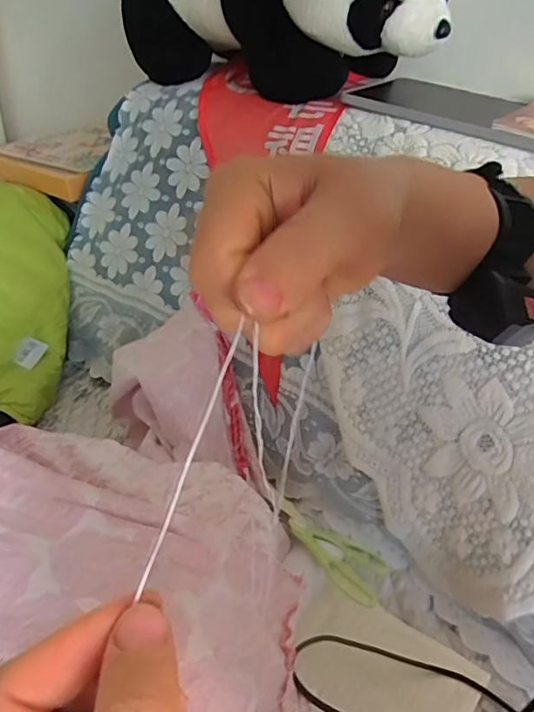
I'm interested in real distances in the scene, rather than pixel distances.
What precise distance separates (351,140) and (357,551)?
47.8 centimetres

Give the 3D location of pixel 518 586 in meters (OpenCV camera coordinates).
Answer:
(0.243, 0.221, 0.521)

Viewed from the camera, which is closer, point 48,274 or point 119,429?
point 119,429

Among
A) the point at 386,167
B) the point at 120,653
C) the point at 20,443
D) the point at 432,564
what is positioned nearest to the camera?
the point at 120,653

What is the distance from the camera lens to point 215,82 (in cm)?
76.6

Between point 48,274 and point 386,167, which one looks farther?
point 48,274

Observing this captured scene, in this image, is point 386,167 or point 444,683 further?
point 444,683

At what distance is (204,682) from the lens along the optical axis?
387 millimetres

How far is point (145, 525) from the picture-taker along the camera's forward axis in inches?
17.49

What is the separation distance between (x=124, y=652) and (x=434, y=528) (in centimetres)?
50.2

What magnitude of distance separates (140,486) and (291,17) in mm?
598

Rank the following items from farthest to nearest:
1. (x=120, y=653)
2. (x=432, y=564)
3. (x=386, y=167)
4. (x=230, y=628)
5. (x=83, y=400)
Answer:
(x=83, y=400) > (x=432, y=564) > (x=230, y=628) > (x=386, y=167) > (x=120, y=653)

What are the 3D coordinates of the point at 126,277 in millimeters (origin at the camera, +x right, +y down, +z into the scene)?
(-218, -123, 830)

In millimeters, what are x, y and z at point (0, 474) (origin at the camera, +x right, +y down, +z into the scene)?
(-210, 92, 441)

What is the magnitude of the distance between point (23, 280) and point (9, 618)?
0.578 metres

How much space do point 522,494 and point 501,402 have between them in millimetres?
88

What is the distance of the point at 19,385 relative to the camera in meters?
0.765

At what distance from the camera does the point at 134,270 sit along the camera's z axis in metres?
0.819

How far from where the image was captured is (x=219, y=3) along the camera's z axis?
0.700 meters

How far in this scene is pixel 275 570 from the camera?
1.552ft

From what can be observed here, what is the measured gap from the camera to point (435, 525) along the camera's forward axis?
1.920 feet

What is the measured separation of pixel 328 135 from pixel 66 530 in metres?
0.519

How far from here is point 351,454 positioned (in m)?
0.612
